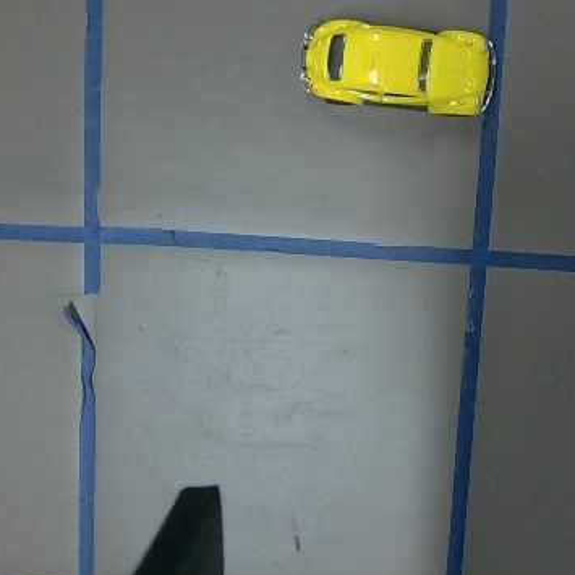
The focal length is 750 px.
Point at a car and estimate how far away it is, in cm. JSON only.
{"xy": [358, 62], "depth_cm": 41.6}
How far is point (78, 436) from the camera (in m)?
0.481
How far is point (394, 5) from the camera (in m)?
0.444
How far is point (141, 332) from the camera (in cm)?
47.1
